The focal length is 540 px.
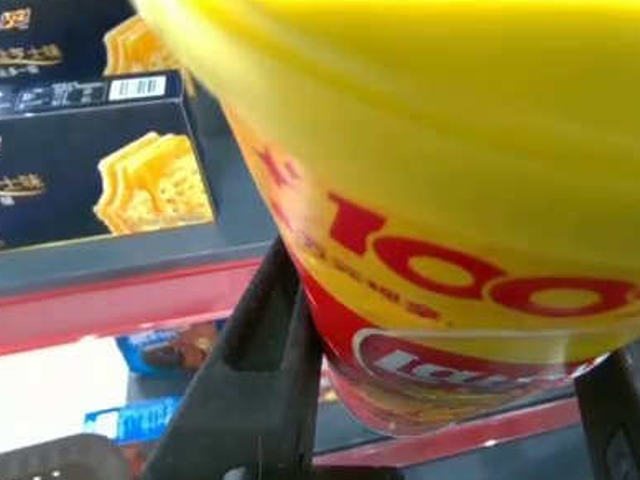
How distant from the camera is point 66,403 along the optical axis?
2.370ft

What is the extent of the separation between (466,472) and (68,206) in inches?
32.42

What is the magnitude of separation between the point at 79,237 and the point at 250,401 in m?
0.339

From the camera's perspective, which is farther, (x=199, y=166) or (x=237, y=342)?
(x=199, y=166)

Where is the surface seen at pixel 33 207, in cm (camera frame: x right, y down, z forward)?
(-17.3, -2.0, 35.5)

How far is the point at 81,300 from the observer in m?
0.365

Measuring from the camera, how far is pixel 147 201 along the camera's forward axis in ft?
1.196

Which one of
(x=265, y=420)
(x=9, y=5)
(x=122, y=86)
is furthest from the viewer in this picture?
(x=9, y=5)

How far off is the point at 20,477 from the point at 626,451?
1.197ft

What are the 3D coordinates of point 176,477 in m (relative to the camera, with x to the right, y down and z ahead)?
(-0.017, 0.029, 0.068)

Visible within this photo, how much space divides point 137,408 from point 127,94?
1.367 feet

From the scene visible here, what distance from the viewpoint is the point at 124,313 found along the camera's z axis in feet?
1.223

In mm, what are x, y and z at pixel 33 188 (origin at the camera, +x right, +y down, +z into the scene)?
(-168, -31, 344)

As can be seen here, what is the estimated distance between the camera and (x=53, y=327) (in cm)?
37.1

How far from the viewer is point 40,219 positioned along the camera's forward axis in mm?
363

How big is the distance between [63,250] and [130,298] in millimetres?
55

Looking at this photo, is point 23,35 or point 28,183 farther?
point 23,35

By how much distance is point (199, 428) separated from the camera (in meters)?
0.073

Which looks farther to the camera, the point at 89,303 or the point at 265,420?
the point at 89,303

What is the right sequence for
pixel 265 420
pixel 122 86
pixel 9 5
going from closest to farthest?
1. pixel 265 420
2. pixel 122 86
3. pixel 9 5

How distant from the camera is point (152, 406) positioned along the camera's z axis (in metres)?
0.627

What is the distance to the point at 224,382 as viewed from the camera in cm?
7.8
